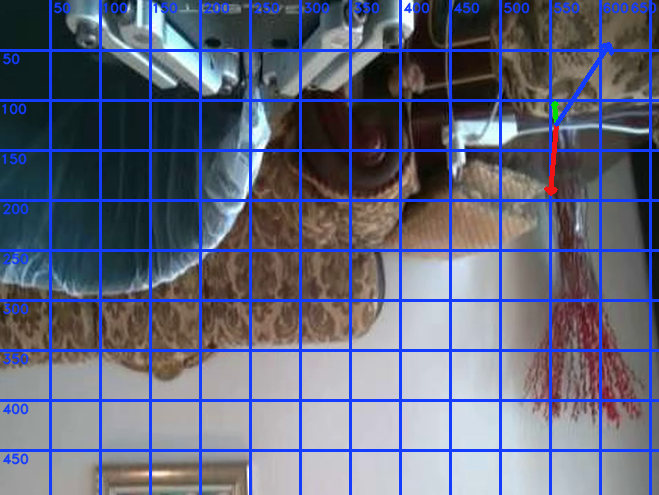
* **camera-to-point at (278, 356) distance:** 216 cm
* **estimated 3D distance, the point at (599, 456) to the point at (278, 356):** 139 cm
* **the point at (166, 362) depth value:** 200 cm
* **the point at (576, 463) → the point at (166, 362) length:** 179 cm
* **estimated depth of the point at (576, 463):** 202 cm
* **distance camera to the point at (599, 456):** 201 cm
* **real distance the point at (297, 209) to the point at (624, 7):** 94 cm
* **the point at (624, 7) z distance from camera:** 74 cm
